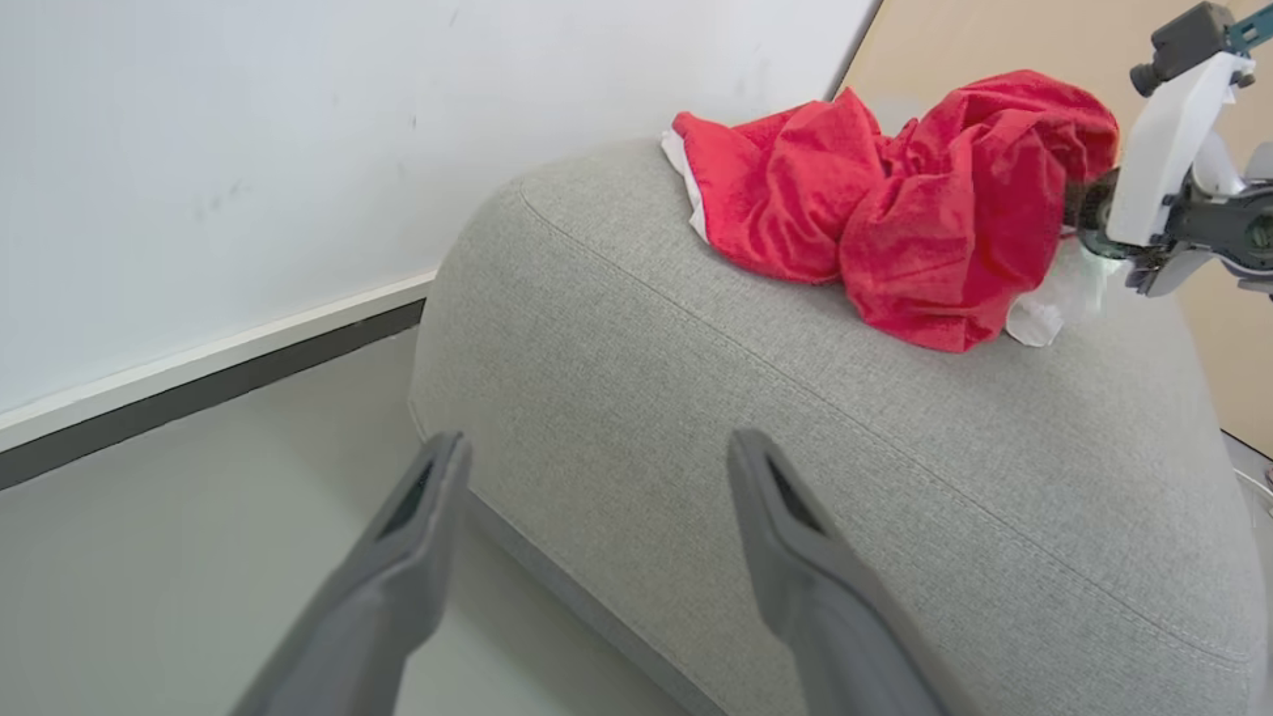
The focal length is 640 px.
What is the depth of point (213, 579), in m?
0.46
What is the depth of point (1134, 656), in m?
0.27
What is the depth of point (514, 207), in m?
0.41
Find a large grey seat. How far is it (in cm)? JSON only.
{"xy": [925, 487], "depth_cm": 31.0}
